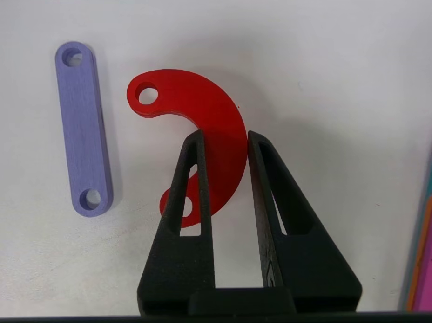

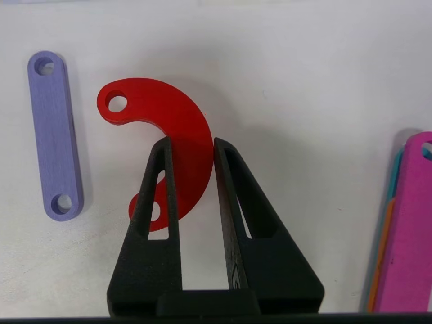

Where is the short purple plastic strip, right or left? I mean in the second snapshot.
Left
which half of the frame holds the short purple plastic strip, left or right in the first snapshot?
Left
